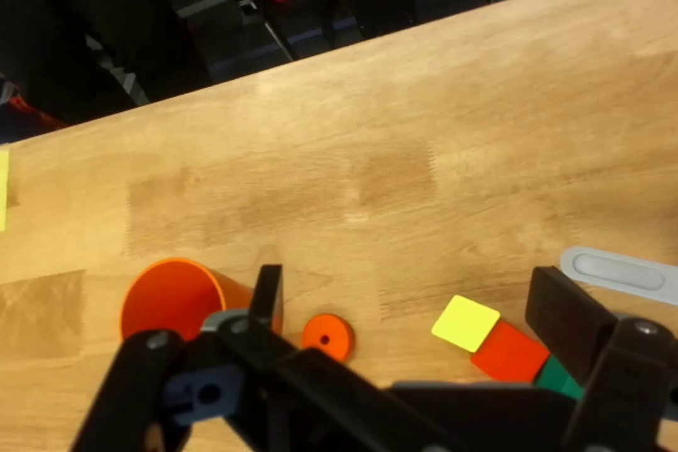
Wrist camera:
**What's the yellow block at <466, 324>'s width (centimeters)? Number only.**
2.9

